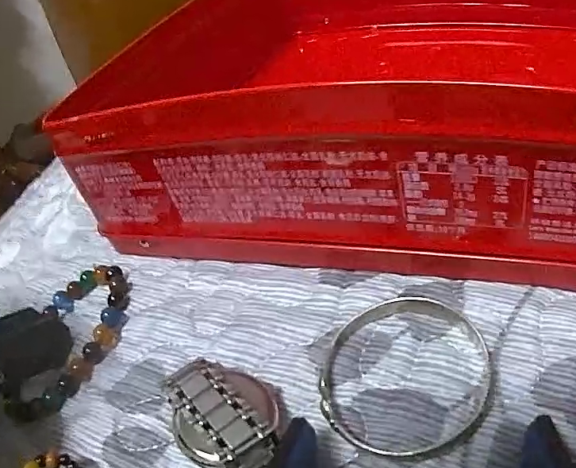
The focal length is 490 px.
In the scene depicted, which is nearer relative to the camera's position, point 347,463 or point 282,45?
point 347,463

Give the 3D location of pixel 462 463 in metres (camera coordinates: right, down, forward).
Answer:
(0.041, 0.056, 0.104)

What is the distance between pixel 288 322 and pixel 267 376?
0.064 feet

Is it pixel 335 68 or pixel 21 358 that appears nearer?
pixel 21 358

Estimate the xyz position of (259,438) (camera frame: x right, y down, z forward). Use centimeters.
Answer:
(-0.9, 5.0, 11.6)

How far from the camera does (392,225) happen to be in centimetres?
13.9

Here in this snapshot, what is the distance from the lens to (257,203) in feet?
0.499

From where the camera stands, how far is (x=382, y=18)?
311 mm

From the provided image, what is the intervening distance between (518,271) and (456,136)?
50 millimetres

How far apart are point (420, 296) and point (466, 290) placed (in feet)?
0.047

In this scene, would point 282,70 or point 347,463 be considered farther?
point 282,70

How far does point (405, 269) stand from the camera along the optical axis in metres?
0.151

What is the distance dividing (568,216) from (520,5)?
222mm

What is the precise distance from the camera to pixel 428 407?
0.387ft

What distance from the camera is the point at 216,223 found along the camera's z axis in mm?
167

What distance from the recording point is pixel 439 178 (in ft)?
0.395

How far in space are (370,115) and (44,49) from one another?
1.912 m

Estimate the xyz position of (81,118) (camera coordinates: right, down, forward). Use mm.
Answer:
(-72, -40, 154)

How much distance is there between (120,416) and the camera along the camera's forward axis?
0.482 feet

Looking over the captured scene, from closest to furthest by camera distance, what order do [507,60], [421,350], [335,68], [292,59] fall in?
1. [421,350]
2. [507,60]
3. [335,68]
4. [292,59]

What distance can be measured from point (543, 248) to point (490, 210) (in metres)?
0.020

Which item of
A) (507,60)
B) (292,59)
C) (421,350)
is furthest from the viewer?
(292,59)

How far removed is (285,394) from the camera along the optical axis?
135 millimetres
